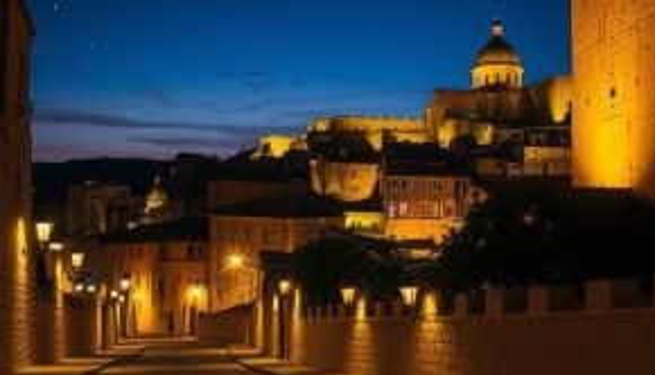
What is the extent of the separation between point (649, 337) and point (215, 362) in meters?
29.2

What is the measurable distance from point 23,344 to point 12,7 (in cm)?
971

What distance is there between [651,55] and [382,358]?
30731 mm

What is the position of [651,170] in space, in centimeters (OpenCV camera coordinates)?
(1573, -82, 5163)

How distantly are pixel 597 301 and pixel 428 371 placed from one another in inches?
341

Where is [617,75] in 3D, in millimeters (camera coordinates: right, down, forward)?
(14947, -5755, 54895)

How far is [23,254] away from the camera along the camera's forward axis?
106ft

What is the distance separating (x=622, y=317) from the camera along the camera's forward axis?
522 inches

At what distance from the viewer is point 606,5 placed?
184ft

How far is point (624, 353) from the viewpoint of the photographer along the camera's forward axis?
1331cm

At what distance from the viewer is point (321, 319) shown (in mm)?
35757

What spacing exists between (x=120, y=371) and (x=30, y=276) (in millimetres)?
3934

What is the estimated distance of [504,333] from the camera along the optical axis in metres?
17.7

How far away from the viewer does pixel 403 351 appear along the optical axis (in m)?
24.5

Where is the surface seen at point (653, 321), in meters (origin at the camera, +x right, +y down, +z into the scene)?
(3.81, 1.57, 12.42)

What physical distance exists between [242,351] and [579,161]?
21.2 metres

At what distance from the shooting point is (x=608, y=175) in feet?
184

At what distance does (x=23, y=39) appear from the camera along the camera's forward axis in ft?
110
